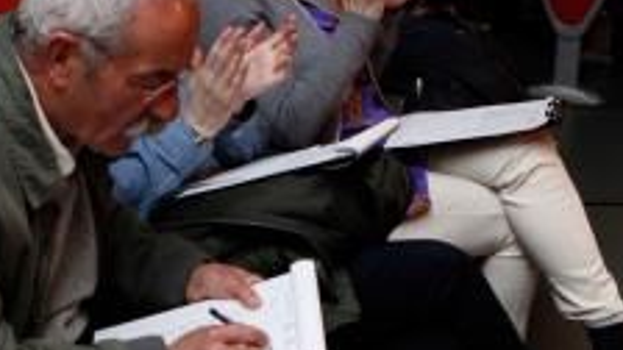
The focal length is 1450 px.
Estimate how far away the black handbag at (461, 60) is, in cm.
303.7
